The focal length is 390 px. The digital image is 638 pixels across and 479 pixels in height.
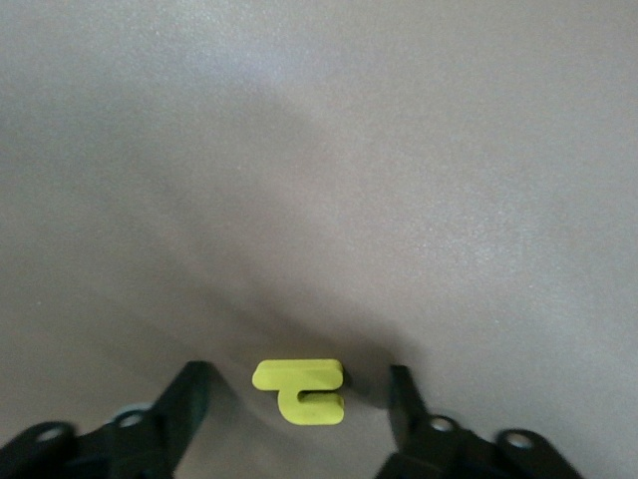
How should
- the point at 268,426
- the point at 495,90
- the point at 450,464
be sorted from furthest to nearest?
the point at 268,426 > the point at 495,90 > the point at 450,464

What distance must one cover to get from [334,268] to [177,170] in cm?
6.7

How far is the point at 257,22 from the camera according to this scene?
0.13 metres

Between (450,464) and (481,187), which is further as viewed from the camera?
(481,187)

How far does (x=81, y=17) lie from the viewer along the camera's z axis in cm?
13.1

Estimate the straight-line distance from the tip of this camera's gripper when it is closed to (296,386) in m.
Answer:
0.02

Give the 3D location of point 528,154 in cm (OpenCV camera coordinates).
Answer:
(7.4, -3.2, 13.7)

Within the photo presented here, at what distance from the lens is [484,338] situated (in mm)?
148

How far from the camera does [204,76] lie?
13.3 centimetres

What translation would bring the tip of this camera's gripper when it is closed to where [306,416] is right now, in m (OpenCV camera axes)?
(0.004, 0.003, -0.020)

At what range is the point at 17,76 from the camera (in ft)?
0.44

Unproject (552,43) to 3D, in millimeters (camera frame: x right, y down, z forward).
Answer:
(79, -69, 131)

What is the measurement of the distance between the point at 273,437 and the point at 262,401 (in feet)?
0.05

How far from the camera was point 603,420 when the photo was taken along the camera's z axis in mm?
153

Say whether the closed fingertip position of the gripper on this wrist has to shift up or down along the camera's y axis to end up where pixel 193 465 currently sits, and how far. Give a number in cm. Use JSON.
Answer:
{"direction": "down", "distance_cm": 2.9}

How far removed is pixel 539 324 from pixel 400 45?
0.377 ft

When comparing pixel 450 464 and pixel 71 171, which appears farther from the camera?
pixel 71 171

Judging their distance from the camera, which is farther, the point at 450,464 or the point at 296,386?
the point at 296,386

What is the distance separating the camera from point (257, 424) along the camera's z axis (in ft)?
0.51

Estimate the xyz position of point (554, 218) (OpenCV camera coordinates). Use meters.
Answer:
(0.085, -0.009, 0.140)

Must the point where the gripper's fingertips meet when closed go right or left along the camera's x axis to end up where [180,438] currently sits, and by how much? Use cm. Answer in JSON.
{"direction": "left", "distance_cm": 3.7}

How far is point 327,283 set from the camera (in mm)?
145

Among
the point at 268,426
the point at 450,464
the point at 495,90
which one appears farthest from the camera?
the point at 268,426

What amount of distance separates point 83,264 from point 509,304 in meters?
0.16

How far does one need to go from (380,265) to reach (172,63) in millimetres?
102

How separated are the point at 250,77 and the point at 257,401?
0.399 feet

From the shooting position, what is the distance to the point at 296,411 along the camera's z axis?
0.14 m
